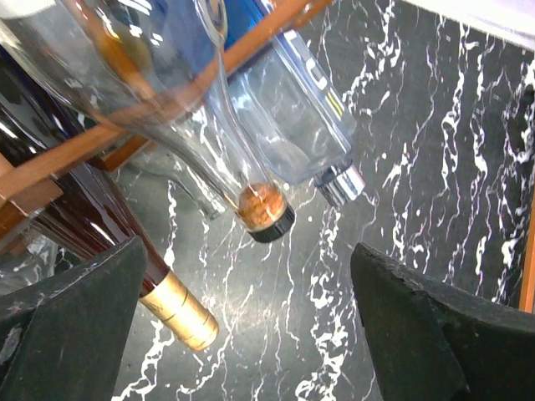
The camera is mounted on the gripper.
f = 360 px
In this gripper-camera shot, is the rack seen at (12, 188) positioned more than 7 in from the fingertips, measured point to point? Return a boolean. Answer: false
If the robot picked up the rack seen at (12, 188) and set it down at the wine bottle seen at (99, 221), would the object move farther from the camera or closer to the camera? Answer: farther
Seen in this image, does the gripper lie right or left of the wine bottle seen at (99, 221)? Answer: right
